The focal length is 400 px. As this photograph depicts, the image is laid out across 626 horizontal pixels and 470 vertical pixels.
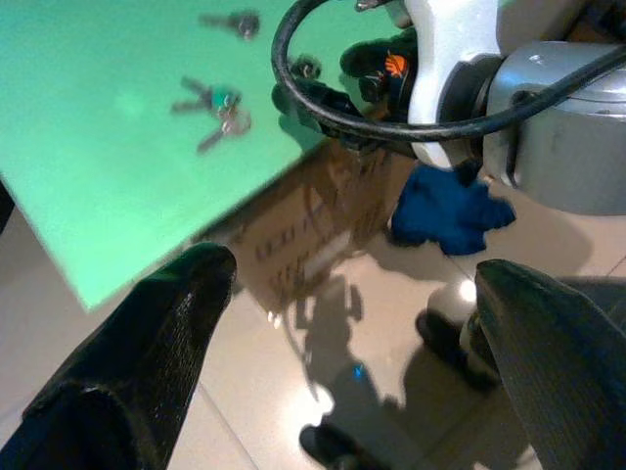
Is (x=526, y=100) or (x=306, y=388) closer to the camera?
(x=526, y=100)

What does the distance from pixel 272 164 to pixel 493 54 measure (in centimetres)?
16.5

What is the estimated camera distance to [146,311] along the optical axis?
0.069m

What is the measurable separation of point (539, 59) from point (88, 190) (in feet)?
0.939

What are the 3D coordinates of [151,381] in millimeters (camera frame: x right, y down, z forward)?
(-27, 23, 64)

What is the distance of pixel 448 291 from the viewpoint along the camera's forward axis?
832mm

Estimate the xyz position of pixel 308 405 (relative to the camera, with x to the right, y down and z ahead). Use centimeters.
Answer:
(-1.8, 31.3, 74.8)

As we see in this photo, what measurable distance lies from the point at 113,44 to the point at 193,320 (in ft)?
1.125

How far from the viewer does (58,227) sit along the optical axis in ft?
0.913

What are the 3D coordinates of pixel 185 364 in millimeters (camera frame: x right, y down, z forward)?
(-25, 24, 76)

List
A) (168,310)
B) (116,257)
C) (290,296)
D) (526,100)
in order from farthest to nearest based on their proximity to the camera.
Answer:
(290,296)
(116,257)
(526,100)
(168,310)

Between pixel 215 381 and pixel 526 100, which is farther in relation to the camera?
pixel 215 381

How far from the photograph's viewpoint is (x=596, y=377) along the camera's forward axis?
0.061m

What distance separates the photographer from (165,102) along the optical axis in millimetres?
312

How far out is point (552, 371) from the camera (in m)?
0.070

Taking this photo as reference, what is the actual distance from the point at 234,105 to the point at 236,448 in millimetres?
636

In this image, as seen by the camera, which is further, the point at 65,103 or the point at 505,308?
the point at 65,103

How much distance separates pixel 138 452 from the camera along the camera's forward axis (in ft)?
0.205

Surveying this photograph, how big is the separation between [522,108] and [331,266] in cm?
64.6

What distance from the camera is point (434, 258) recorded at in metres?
0.855

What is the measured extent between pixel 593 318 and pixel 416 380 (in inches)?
30.10

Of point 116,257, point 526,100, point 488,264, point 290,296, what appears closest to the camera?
point 488,264

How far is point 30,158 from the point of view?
29.6 cm
